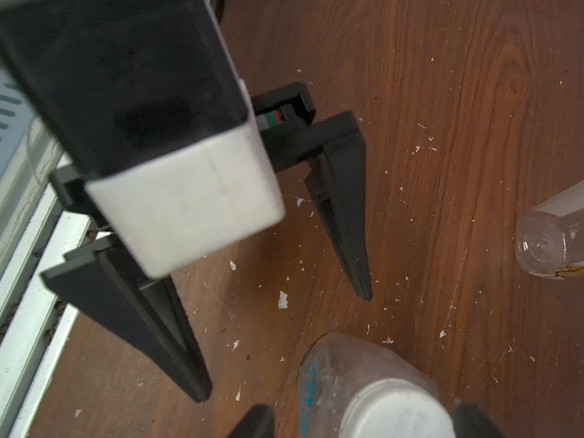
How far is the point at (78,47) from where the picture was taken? 0.065 meters
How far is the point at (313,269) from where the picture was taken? 0.283 meters
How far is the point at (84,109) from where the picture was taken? 0.067 meters
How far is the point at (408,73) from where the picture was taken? 0.340 meters
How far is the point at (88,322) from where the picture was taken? 0.271 meters
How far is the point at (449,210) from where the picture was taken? 0.301 meters
